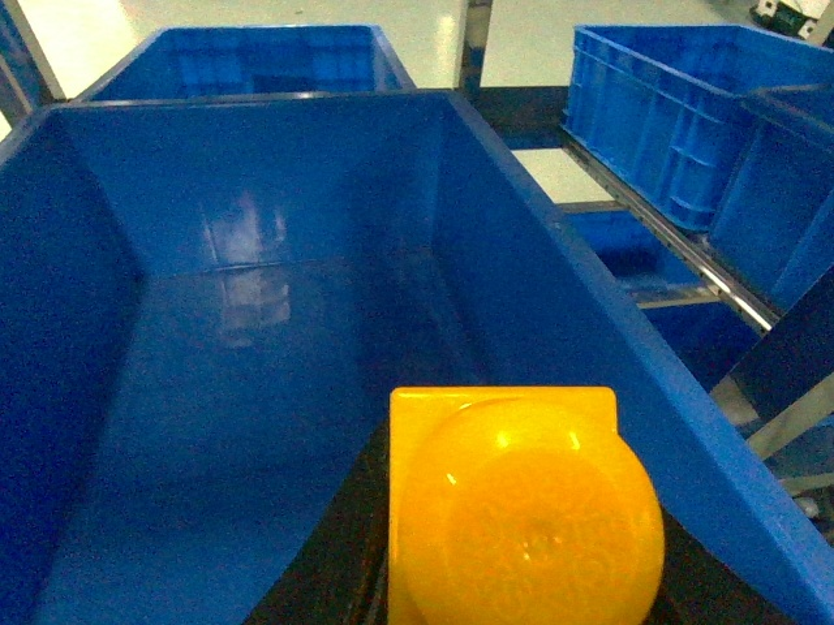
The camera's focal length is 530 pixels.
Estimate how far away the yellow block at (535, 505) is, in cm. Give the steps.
True size ~ 3.3 cm
Edges: (390, 505), (660, 505)
Apparent size = 660 - 390 = 270 px
Depth = focal length * true size / apparent size = 530 * 3.3 / 270 = 6.5 cm
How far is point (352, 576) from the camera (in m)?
0.061
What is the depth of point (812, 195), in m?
0.476
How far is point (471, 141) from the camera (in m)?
0.424
